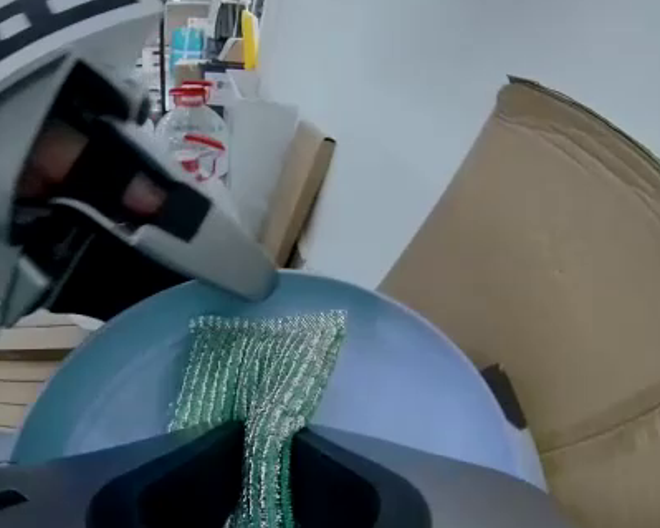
Can you tell how far point (260, 439) is from the camera? -> Roughly 0.083 metres from the viewpoint.
Estimate how far from the lens point (253, 249) is. -> 0.104 metres or so.
Which is the more faraway one, point (455, 247) or point (143, 389)? -> Point (455, 247) sits farther back.
Point (268, 206) is how far from the camera? -> Approximately 0.872 metres.
checking depth order, point (358, 106) or point (402, 211) nearer the camera? -> Pretty sure it's point (402, 211).
Next, the distance between point (455, 247) and point (402, 211). -> Estimated: 0.119 metres.
